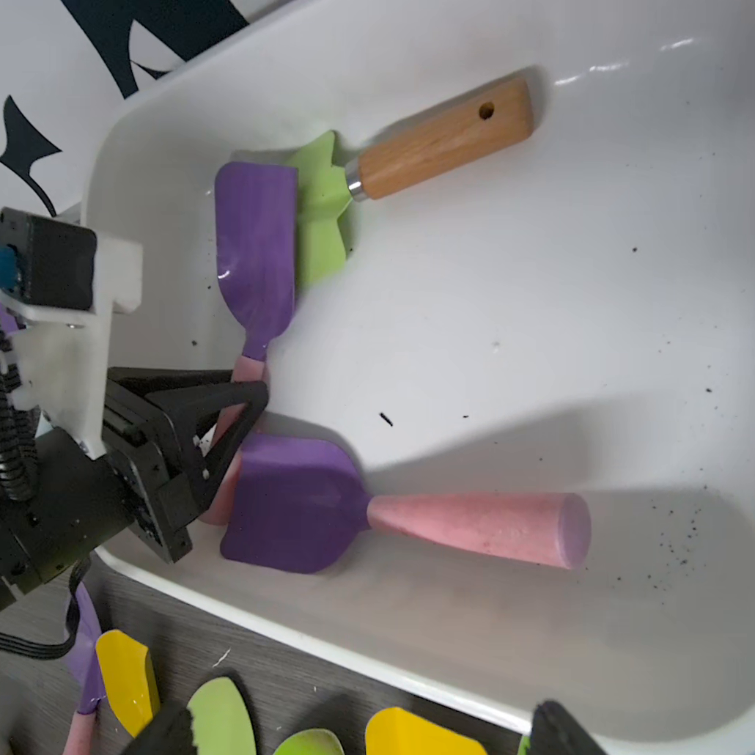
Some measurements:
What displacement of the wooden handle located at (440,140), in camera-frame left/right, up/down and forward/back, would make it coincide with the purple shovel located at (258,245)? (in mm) left: 96 millimeters, then down: 19 millimeters, then forward: 65 millimeters
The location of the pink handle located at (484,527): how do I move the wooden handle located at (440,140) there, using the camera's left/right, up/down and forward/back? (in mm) right: 16 millimeters, then down: 160 millimeters, then back: 12 millimeters
